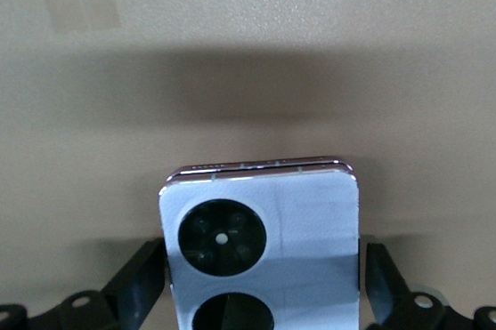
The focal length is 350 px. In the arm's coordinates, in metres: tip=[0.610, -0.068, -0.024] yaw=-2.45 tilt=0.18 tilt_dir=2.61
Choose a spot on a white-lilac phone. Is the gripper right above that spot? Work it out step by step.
White-lilac phone: at (264, 246)
Going straight down, the gripper lands at: (266, 250)
Offset right in the image ≈ 0.000 m
Offset up in the image ≈ 0.023 m
Image right, in the arm's axes = (cos(yaw), sin(yaw)) = (cos(-2.45), sin(-2.45)) = (-0.770, -0.638)
Image up, in the arm's axes = (-sin(yaw), cos(yaw)) = (0.638, -0.770)
Move = offset right · image right + offset up · image up = 0.000 · (-0.770, -0.638) + 0.023 · (0.638, -0.770) = (0.015, -0.018) m
Target = tip + move = (0.610, -0.068) + (0.015, -0.018) = (0.625, -0.086) m
Length of the move = √(0.015² + (-0.018)²) = 0.023 m
Lined up (within 0.02 m)? 0.023 ≥ 0.02, so no
